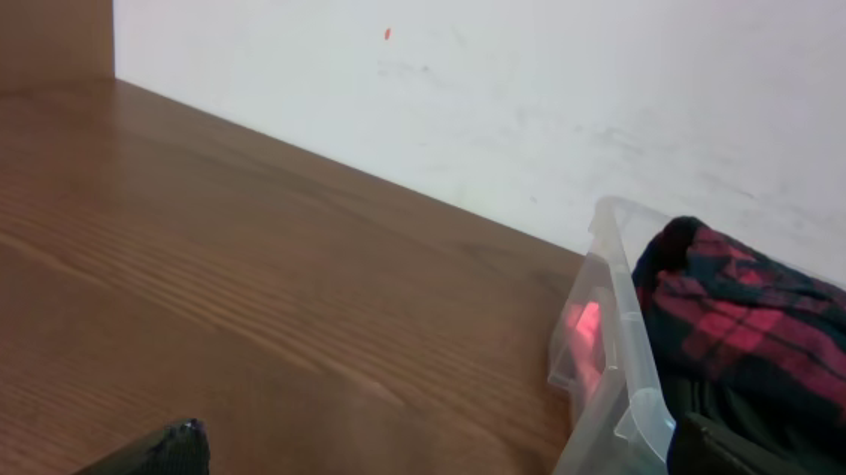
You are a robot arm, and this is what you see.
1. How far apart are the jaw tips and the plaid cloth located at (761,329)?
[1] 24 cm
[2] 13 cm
1
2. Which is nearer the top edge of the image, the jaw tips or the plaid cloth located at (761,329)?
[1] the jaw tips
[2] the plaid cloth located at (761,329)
2
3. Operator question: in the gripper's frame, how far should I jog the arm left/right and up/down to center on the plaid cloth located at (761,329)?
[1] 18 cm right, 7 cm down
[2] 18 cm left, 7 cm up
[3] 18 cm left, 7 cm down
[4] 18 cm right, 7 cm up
1
